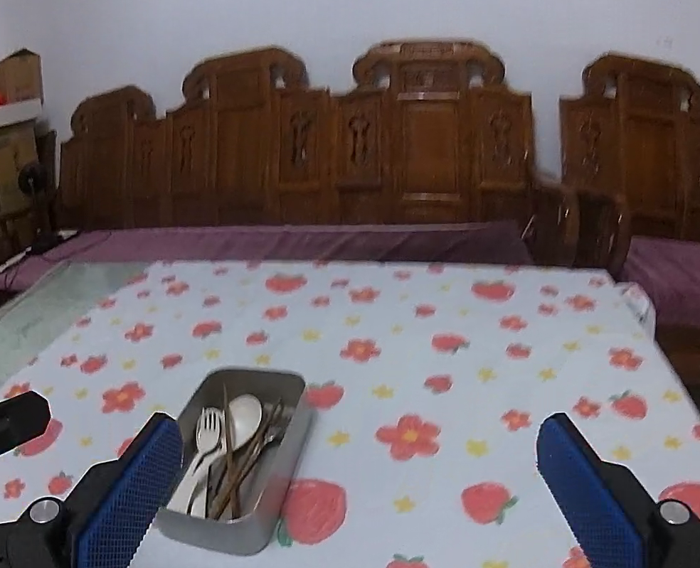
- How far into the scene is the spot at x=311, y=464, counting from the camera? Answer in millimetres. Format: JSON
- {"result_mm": 420}
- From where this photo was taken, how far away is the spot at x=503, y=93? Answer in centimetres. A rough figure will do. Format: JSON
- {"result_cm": 132}
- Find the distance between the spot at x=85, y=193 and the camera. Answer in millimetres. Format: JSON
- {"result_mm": 1778}
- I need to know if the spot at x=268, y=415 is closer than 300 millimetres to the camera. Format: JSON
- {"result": false}
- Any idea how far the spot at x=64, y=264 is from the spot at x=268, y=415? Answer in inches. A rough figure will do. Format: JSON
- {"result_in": 37}
